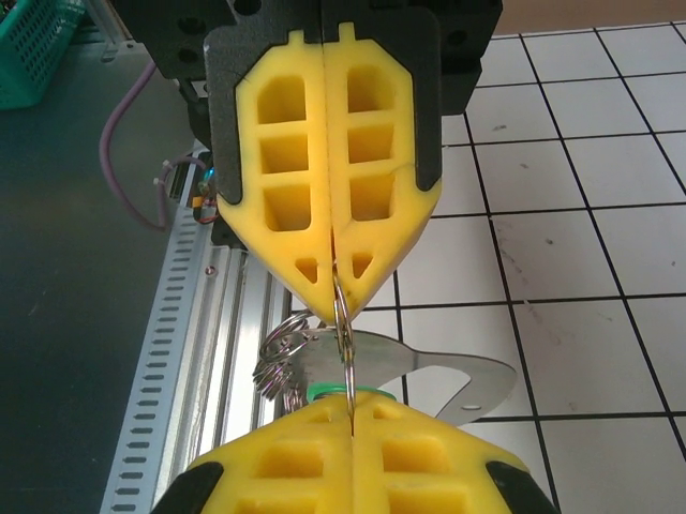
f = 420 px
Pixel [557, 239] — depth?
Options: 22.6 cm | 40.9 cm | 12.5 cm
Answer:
40.9 cm
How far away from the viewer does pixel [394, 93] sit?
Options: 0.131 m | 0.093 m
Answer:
0.093 m
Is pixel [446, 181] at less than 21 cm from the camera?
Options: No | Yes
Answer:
No
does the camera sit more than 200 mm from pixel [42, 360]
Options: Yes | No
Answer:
Yes
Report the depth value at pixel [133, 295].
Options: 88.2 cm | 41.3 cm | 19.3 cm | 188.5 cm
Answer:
41.3 cm
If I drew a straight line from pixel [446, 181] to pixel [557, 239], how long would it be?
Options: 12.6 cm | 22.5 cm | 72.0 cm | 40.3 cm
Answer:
12.6 cm
